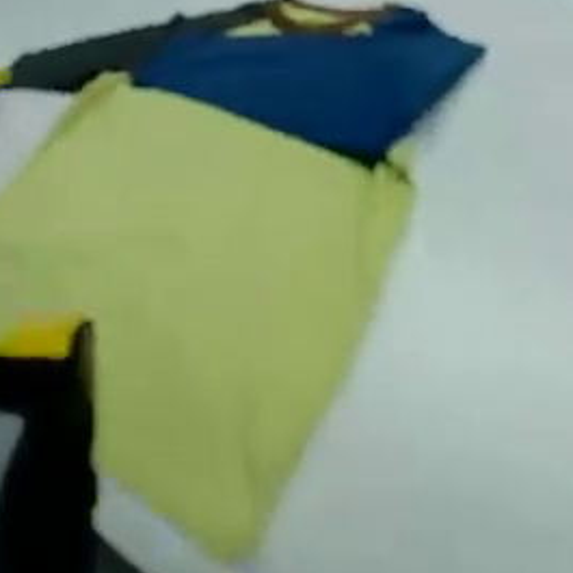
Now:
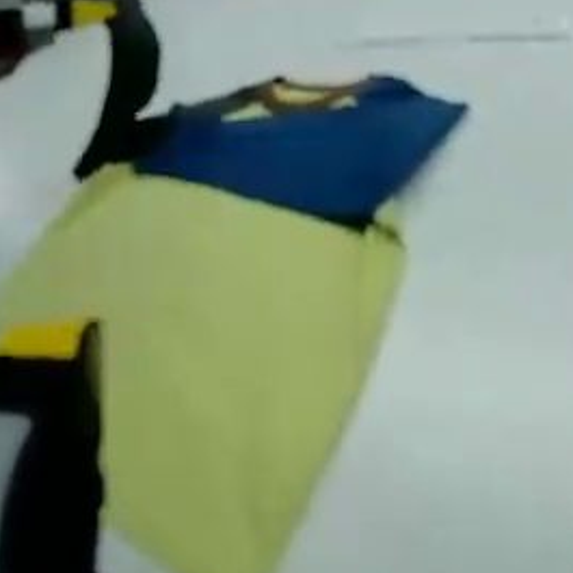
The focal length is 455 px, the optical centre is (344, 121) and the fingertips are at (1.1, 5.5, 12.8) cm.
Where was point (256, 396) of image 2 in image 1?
[253, 336]
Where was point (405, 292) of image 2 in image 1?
[412, 237]
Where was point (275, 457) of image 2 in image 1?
[271, 403]
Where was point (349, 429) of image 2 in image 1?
[349, 374]
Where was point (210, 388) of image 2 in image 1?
[206, 324]
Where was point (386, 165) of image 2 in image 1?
[399, 101]
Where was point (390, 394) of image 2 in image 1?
[393, 344]
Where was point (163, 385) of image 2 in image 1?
[153, 318]
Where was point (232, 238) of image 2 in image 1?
[233, 162]
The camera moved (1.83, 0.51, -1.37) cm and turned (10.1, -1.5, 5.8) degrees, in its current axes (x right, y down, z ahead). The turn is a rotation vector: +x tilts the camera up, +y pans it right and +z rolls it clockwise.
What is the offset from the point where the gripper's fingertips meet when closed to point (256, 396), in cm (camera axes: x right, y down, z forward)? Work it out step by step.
In image 1: (253, 336)
Lens distortion: too large to triangulate
Depth by eye ≈ 20.8 cm
Right of the camera ≈ -4.7 cm
Down from the camera ≈ 14.7 cm
From the fingertips = (right, down, depth) − fingertips = (-4.7, 14.7, 20.8) − (1.1, 5.5, 12.8) = (-5.8, 9.2, 8.0) cm
Between the fingers? no
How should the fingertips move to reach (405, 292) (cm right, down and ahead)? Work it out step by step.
In image 1: (412, 237)
Lens distortion: small
Without the rotation = (412, 237) rotated by (-10.1, 1.5, -5.8) degrees = (445, 319)
Parallax in x = 445 − 405 = 40 px
Pixels from centre = 445 − 344 = 101 px
Depth = (focal length × move right − pixels from centre × move ahead) ÷ parallax = (455 × 1.83 − 101 × (-1.37)) ÷ 40 = (832.65 − (-138.37)) ÷ 40 = 971.02 ÷ 40 = 24.3 cm
Right of the camera ≈ 3.4 cm
Down from the camera ≈ 9.7 cm
From the fingertips = (right, down, depth) − fingertips = (3.4, 9.7, 24.3) − (1.1, 5.5, 12.8) = (2.3, 4.2, 11.5) cm
Between the fingers? no
